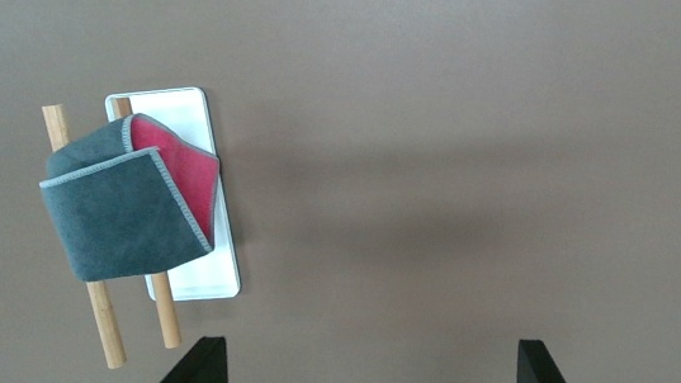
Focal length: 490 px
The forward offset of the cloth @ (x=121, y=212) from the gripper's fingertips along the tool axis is 257mm.
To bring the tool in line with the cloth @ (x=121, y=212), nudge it left.
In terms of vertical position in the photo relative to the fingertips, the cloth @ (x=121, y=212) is further up.
